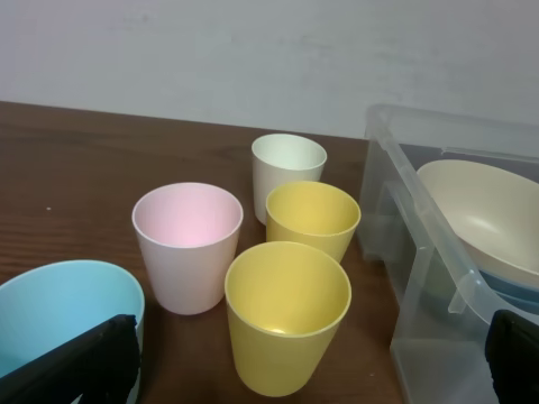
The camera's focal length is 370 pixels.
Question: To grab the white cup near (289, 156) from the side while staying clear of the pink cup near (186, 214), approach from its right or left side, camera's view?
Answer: right

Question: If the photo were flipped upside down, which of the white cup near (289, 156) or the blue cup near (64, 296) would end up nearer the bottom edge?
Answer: the white cup

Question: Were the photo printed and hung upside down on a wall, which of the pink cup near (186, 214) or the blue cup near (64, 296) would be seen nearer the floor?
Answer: the pink cup

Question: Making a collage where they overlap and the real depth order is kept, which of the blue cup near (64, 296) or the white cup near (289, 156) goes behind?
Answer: the white cup

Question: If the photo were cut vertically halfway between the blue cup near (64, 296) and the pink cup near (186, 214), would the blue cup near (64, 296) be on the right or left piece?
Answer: left

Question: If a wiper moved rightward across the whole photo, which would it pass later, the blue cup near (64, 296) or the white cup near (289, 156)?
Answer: the white cup

